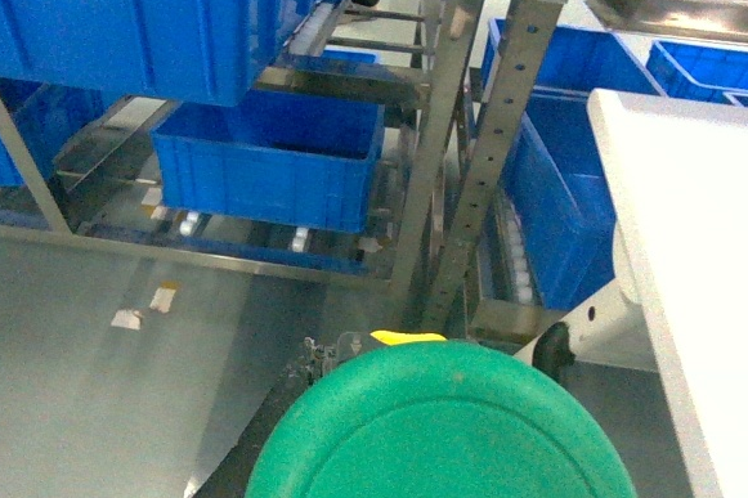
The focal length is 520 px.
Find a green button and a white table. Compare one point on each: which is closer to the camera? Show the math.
Green button: at (444, 449), depth ≈ 6.2 cm
White table: at (685, 243), depth ≈ 39.7 cm
Comparison: 6.2 < 39.7
Answer: green button
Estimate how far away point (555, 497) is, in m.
0.06
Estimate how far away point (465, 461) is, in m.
0.06
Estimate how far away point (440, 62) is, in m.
0.65
